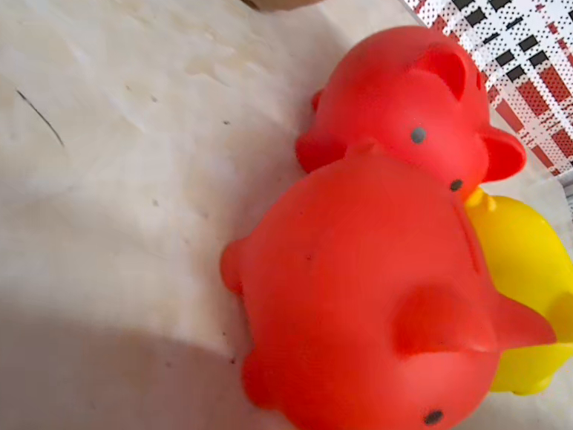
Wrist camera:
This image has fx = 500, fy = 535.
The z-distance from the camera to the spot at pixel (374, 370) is 16.6 cm.
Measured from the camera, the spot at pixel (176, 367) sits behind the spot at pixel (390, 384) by 3.7 cm.
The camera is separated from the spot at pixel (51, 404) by 16.8 cm.
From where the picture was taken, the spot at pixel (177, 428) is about 19.3 cm away.
